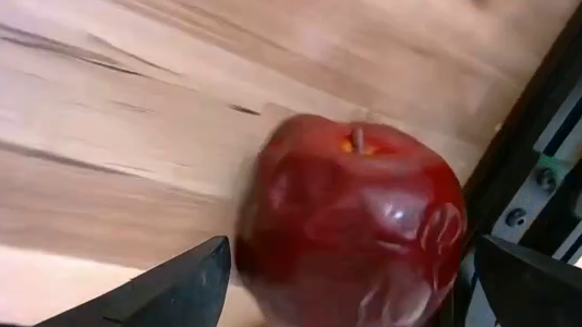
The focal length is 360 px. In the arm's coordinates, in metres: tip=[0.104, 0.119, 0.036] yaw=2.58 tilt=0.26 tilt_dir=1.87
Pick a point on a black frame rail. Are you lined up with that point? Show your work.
Black frame rail: at (538, 157)
Going straight down, the gripper lands at: (363, 251)
Error right in the picture ≈ 0.083 m
Error up in the picture ≈ 0.009 m
Picture right, in the arm's axes = (cos(yaw), sin(yaw)) = (cos(2.58), sin(2.58)) = (-0.846, 0.533)
Picture up, in the arm's axes = (-sin(yaw), cos(yaw)) = (-0.533, -0.846)
Move = error right · picture right + error up · picture up = 0.083 · (-0.846, 0.533) + 0.009 · (-0.533, -0.846) = (-0.075, 0.037) m
Target = tip + move = (0.104, 0.119) + (-0.075, 0.037) = (0.029, 0.156) m
Distance to move = √((-0.075)² + 0.037²) = 0.084 m
Lined up (within 0.02 m)? 0.084 ≥ 0.02, so no
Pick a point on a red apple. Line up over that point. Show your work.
Red apple: at (348, 235)
Going straight down, the gripper lands at: (363, 251)
Error right in the picture ≈ -0.007 m
Error up in the picture ≈ 0.013 m
Picture right, in the arm's axes = (cos(yaw), sin(yaw)) = (cos(2.58), sin(2.58)) = (-0.846, 0.533)
Picture up, in the arm's axes = (-sin(yaw), cos(yaw)) = (-0.533, -0.846)
Move = error right · picture right + error up · picture up = -0.007 · (-0.846, 0.533) + 0.013 · (-0.533, -0.846) = (-0.001, -0.015) m
Target = tip + move = (0.104, 0.119) + (-0.001, -0.015) = (0.103, 0.104) m
Distance to move = √((-0.001)² + (-0.015)²) = 0.015 m
Lined up already (within 0.02 m)? 0.015 < 0.02, so yes
